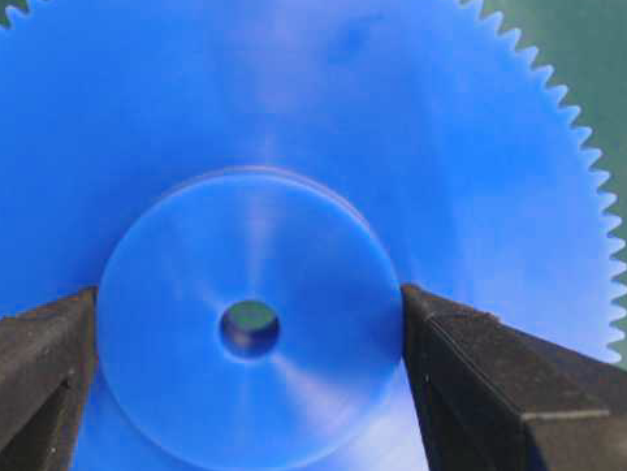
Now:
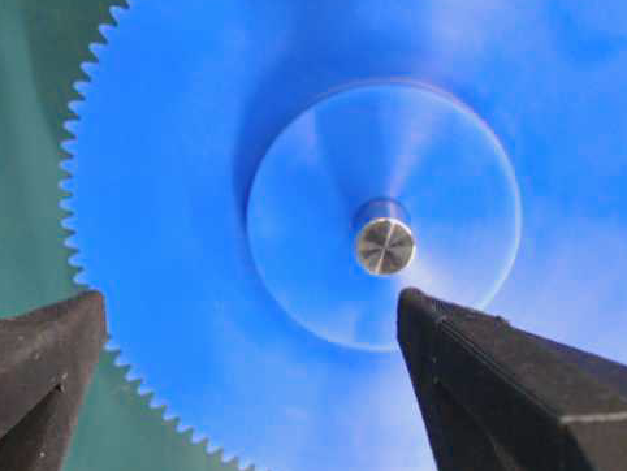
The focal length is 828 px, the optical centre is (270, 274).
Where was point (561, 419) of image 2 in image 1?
on the gripper
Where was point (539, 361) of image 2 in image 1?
on the gripper
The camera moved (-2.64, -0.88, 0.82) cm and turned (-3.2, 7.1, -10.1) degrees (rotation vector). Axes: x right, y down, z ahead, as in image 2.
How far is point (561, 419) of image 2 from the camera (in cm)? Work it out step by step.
Match in image 1: it moves with the camera, so can't triangulate
Estimated depth ~ 9.3 cm
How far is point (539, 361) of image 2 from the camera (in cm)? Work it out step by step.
Match in image 1: it moves with the camera, so can't triangulate
Estimated depth ~ 11.3 cm
